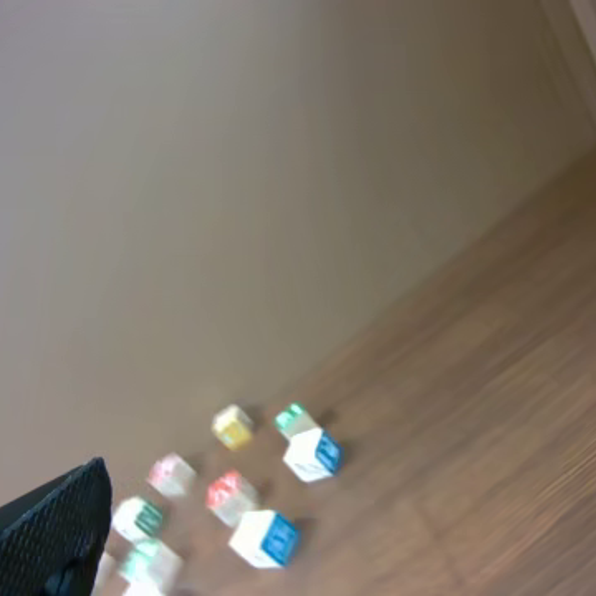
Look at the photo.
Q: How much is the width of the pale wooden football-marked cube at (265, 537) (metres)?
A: The pale wooden football-marked cube at (265, 537): about 0.045 m.
